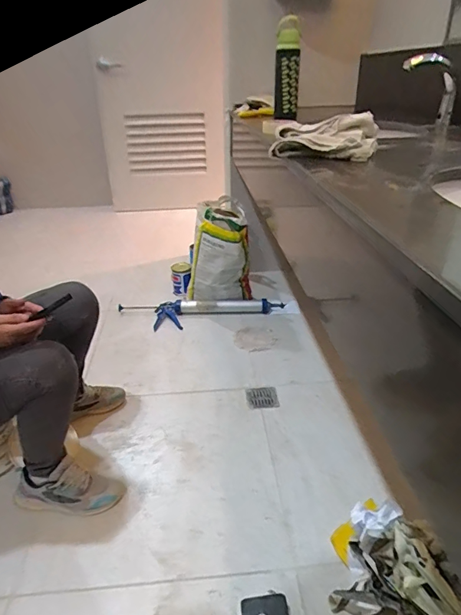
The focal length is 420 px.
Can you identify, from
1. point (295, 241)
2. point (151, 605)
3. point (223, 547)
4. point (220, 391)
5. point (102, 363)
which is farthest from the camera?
point (295, 241)

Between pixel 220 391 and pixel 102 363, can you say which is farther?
pixel 102 363

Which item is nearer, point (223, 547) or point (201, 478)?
point (223, 547)

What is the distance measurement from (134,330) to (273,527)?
105.4 cm

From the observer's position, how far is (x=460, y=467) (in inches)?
54.87

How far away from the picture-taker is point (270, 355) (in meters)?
1.640

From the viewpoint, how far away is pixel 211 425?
4.265 feet

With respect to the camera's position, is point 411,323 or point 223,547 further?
point 411,323

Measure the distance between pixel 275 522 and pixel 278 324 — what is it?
93.3 centimetres

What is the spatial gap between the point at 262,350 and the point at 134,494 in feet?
2.512

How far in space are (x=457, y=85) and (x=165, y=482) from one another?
133.3 centimetres

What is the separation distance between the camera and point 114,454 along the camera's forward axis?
1.198 m

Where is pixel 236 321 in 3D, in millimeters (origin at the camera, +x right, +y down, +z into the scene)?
(28, 63, 1879)

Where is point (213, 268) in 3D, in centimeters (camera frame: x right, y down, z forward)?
(-7.4, -17.4, 183.9)

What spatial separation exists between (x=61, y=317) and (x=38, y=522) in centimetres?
51.8

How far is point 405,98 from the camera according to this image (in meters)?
1.153

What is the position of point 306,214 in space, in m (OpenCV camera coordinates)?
(0.378, -0.460, 2.057)

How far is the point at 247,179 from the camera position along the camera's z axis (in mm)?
2440

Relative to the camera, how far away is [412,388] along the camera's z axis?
156.8cm

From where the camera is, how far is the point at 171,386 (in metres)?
1.484

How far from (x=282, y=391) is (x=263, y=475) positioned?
381mm

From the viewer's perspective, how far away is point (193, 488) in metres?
1.100

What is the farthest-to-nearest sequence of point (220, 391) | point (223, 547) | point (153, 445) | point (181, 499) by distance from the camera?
point (220, 391) → point (153, 445) → point (181, 499) → point (223, 547)
